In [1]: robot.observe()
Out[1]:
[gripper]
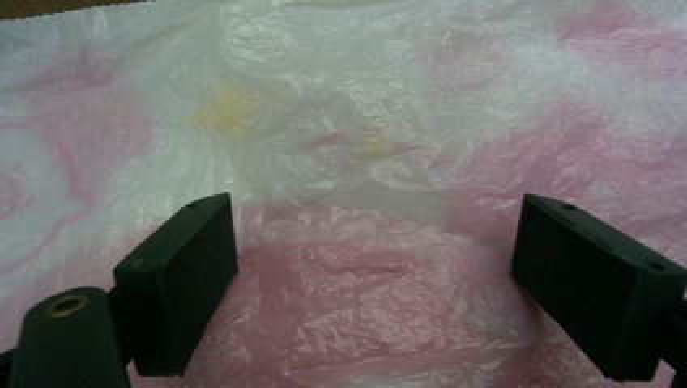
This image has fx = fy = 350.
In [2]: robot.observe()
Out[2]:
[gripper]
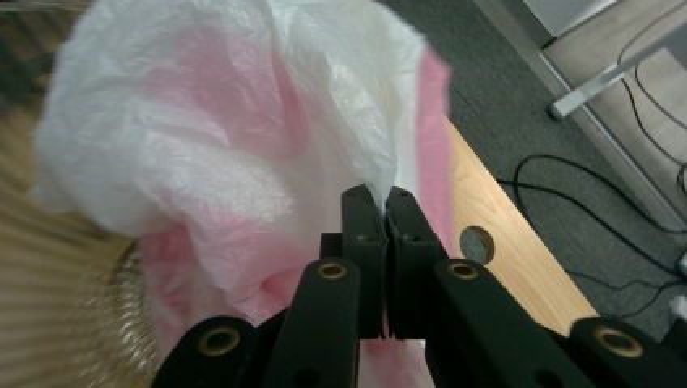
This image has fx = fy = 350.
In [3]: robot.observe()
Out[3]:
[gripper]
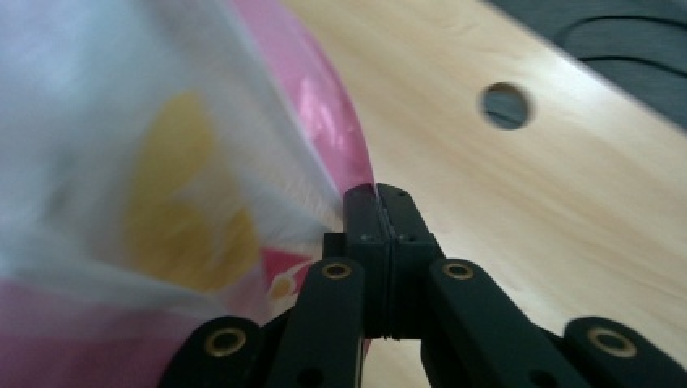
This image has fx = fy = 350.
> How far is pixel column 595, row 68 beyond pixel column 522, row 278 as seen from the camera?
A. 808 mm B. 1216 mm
A
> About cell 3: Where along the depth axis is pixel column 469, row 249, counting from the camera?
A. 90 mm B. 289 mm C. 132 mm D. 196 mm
B
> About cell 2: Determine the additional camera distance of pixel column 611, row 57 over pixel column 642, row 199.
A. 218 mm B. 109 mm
A
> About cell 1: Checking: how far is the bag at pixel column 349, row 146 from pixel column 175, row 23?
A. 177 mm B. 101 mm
B
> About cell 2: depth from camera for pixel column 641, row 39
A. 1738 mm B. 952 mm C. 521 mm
A
